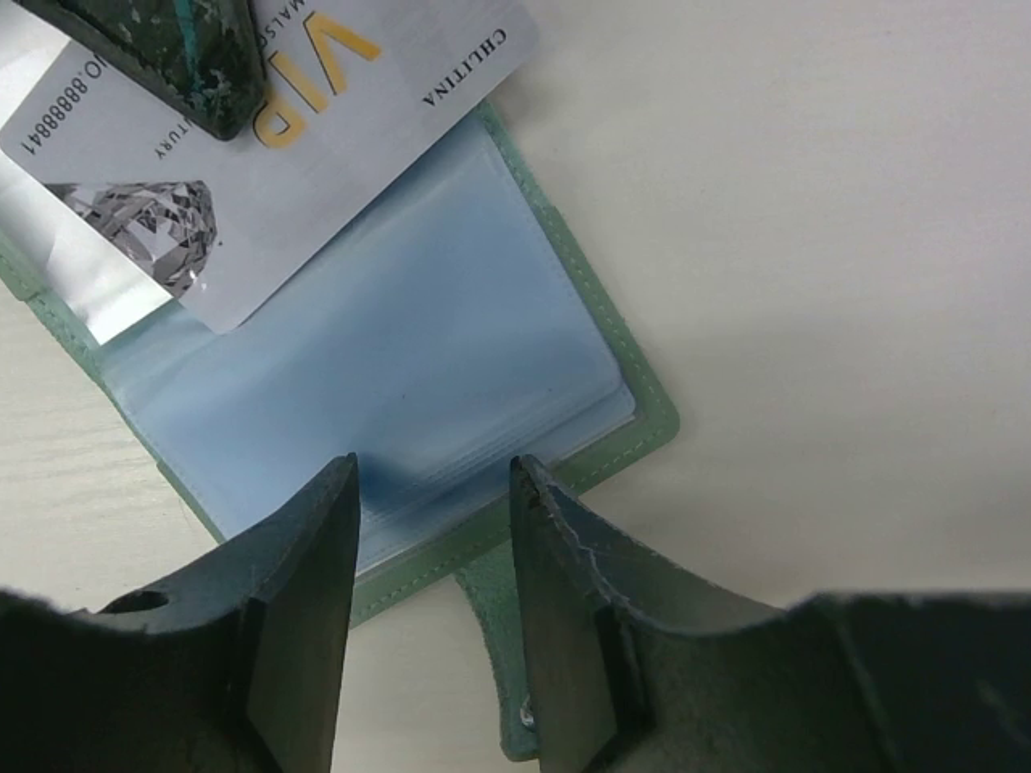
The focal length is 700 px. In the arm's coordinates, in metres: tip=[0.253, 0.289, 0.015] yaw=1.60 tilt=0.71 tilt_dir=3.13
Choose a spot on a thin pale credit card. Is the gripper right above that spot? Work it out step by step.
Thin pale credit card: pixel (218, 210)
Going straight down, the gripper lands at: (431, 462)
Error right in the picture ≈ -0.042 m
Error up in the picture ≈ 0.053 m
Picture right, in the arm's axes = (cos(yaw), sin(yaw)) = (cos(1.60), sin(1.60)) = (-0.029, 1.000)
Picture up, in the arm's axes = (-sin(yaw), cos(yaw)) = (-1.000, -0.029)
Move = error right × picture right + error up × picture up = -0.042 × (-0.029, 1.000) + 0.053 × (-1.000, -0.029) = (-0.052, -0.044) m
New position = tip + move = (0.253, 0.289) + (-0.052, -0.044) = (0.201, 0.245) m
Distance to move = √((-0.052)² + (-0.044)²) = 0.068 m
Lined up (within 0.02 m)? 0.068 ≥ 0.02, so no
